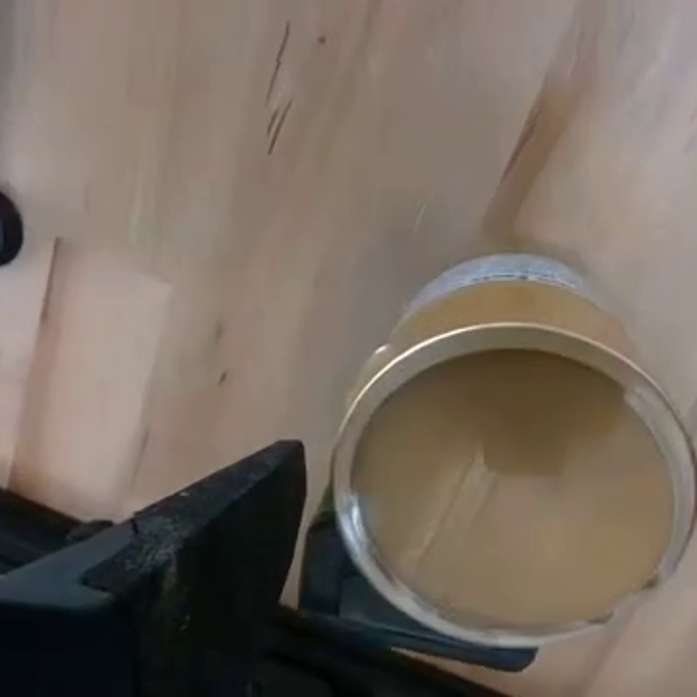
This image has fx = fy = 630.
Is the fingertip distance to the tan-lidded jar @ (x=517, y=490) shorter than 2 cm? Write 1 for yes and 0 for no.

1

